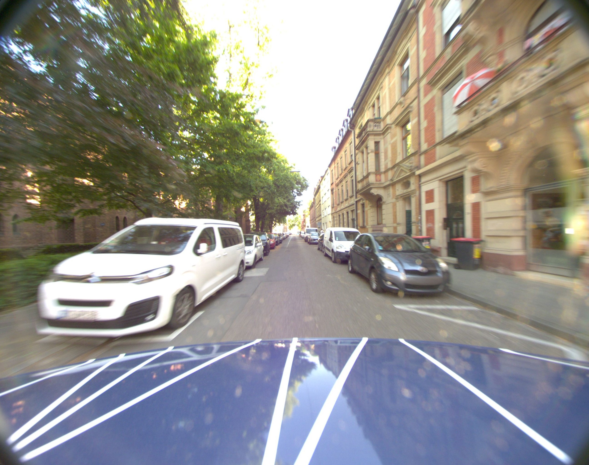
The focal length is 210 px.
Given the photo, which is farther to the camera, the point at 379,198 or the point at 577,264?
the point at 379,198

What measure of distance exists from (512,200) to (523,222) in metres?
0.68

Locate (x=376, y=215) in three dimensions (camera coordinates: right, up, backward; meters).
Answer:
(6.25, 1.50, -15.97)

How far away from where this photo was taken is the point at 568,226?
15.9 feet

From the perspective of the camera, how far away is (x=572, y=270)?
479 centimetres

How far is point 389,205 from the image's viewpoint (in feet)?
43.7

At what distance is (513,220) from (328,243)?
7.21 metres

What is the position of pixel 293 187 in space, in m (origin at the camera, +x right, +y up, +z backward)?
(-0.25, 4.95, -21.58)

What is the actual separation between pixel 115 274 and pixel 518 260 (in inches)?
365

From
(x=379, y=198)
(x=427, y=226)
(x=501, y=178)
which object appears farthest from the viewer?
(x=379, y=198)

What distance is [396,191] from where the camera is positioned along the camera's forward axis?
41.0 feet

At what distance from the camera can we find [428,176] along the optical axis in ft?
30.8

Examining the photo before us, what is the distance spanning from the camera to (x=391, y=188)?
13110mm

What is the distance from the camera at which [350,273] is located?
7.51 metres

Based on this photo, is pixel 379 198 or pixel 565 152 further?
pixel 379 198

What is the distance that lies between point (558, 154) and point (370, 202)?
36.2 ft

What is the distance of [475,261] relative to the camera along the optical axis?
21.4 ft

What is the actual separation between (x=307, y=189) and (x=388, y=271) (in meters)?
35.1

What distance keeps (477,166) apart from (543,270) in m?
3.23

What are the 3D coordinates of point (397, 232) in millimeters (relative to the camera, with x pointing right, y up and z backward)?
(6183, 161, -12564)

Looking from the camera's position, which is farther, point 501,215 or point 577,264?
point 501,215

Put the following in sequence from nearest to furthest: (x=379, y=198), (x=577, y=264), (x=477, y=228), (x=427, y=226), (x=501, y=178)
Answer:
(x=577, y=264)
(x=501, y=178)
(x=477, y=228)
(x=427, y=226)
(x=379, y=198)

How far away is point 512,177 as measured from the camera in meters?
5.77
